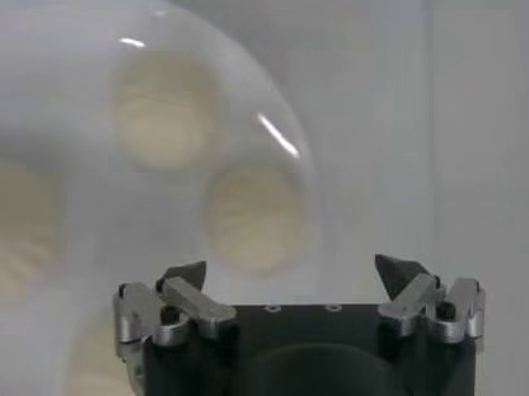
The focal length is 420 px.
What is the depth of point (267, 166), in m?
0.350
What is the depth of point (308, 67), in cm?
40.5
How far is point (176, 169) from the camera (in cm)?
31.7
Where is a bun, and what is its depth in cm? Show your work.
Pixel: (254, 215)
Opposite edges: (255, 158), (255, 274)
Span in pixels = 274 - 158 = 116 px
Physical span: about 9.5 cm
Distance from the camera = focal length * physical span / span in pixels = 420 * 9.5 / 116 = 34.4 cm
